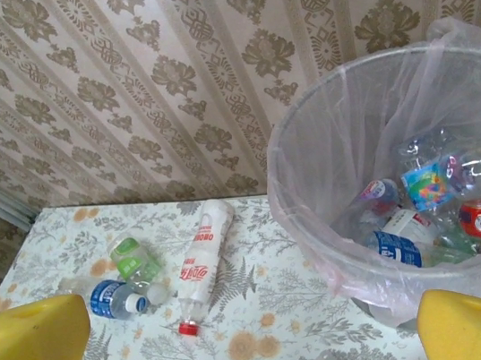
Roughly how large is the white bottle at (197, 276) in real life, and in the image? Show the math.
Real size ≈ 23.3 cm
Opposite edges: (181, 333), (219, 200)
Apparent size = √((219 − 181)² + (333 − 200)²) = 138 px
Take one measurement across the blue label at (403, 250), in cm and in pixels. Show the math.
Real size ≈ 5.0 cm
Opposite edges: (378, 243), (420, 255)
Apparent size = √((420 − 378)² + (255 − 243)²) = 44 px
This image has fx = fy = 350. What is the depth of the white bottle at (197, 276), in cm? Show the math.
Distance = focal length × real size / apparent size = 350 × 23.3 / 138 = 59.1 cm
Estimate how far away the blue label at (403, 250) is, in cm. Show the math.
Distance = focal length × real size / apparent size = 350 × 5.0 / 44 = 39.8 cm
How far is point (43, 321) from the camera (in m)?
0.075
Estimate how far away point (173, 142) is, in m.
0.620
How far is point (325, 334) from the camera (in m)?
0.505
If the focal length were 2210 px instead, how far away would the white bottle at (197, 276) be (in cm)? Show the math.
Distance = focal length × real size / apparent size = 2210 × 23.3 / 138 = 373.1 cm
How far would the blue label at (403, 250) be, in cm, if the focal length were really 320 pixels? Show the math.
Distance = focal length × real size / apparent size = 320 × 5.0 / 44 = 36.4 cm
